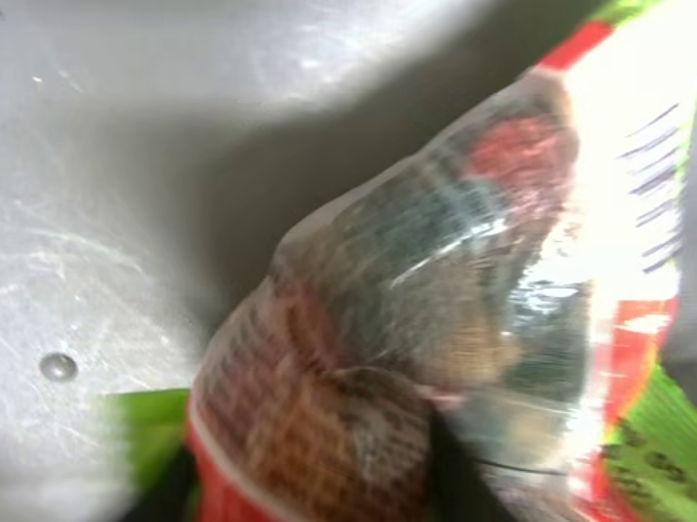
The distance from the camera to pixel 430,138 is 8.6 centimeters.
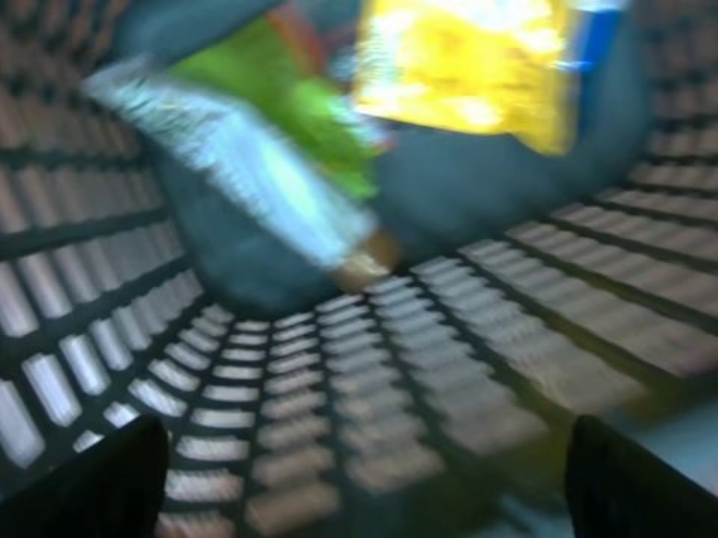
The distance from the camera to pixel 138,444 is 8.3 centimeters.
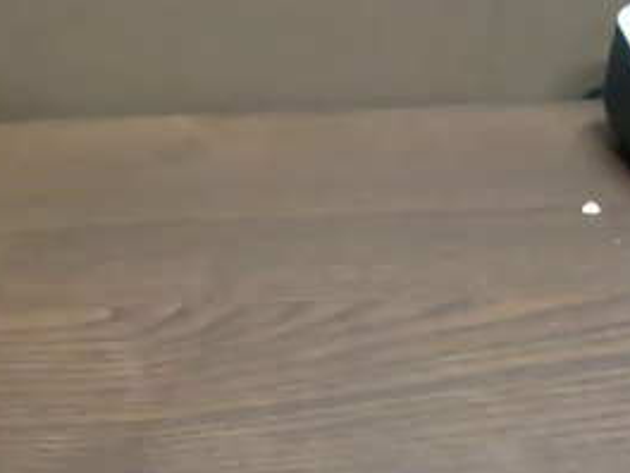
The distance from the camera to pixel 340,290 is 41.5 centimeters.
